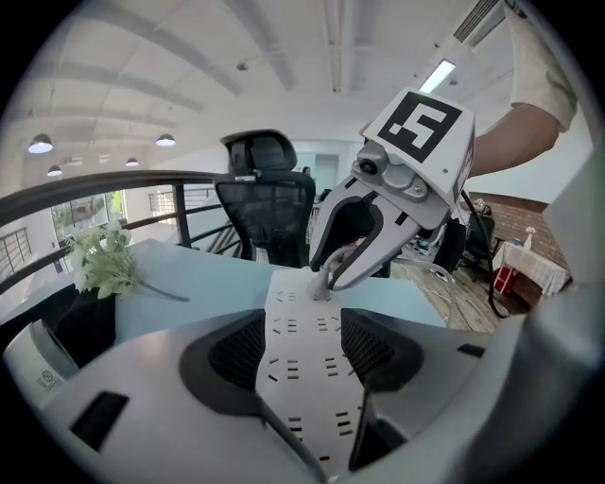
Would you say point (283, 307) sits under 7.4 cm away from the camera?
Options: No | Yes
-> No
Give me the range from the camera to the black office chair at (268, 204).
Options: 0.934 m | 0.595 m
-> 0.595 m
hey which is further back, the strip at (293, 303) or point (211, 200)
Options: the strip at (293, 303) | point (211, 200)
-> point (211, 200)
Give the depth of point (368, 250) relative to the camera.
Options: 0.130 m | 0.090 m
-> 0.130 m
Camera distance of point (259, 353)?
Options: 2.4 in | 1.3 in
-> 2.4 in
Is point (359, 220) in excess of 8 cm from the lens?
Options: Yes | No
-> Yes
